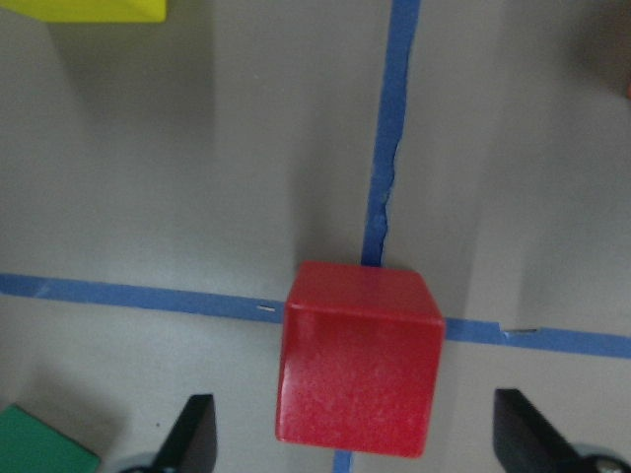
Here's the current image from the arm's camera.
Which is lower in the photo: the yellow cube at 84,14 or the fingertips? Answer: The fingertips are lower in the photo.
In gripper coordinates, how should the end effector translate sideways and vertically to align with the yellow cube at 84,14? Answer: It's 9.2 cm to the left and 13.3 cm up in the gripper's frame.
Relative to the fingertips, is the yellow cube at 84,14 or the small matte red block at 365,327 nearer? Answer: Should be the small matte red block.
